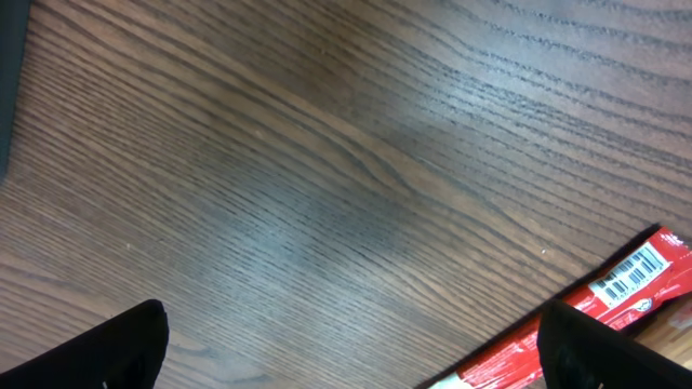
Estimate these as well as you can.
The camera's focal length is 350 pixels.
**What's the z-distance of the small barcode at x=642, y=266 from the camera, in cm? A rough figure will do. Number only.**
16

